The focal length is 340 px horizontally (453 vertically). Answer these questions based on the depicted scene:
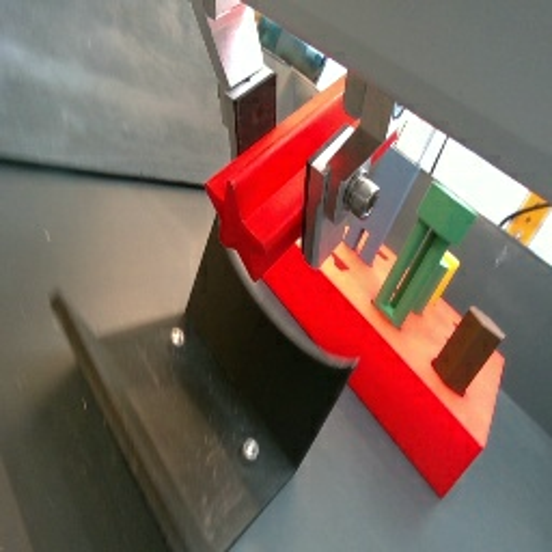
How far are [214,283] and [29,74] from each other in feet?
0.76

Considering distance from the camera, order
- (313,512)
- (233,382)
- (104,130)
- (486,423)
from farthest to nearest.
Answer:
1. (104,130)
2. (486,423)
3. (233,382)
4. (313,512)

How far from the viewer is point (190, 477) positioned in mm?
173

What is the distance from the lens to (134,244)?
0.974ft

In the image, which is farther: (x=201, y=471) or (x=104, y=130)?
(x=104, y=130)

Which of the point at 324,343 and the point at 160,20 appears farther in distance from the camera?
the point at 160,20

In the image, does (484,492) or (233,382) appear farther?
(484,492)

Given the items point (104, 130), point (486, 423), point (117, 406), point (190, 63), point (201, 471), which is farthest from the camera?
point (190, 63)

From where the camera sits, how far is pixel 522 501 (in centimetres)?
32.4

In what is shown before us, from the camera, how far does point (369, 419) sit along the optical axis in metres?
0.29

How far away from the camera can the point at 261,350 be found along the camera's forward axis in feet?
0.71

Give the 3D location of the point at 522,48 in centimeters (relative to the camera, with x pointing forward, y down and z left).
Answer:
(4.9, -2.5, -3.7)

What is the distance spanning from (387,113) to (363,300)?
9.57 inches

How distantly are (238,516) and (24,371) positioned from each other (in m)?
0.12

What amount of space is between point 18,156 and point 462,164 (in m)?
1.23

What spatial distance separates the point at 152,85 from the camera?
0.40m

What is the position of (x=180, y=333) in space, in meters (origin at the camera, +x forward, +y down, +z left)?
(0.229, 0.029, 0.061)

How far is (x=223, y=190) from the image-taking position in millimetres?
125

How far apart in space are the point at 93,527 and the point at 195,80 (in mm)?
422

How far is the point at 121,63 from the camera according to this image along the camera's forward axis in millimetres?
372

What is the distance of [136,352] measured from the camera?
0.689ft

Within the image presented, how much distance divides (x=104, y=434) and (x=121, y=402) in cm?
3.5

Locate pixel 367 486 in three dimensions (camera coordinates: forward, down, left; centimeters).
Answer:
(23.9, 11.3, -7.0)
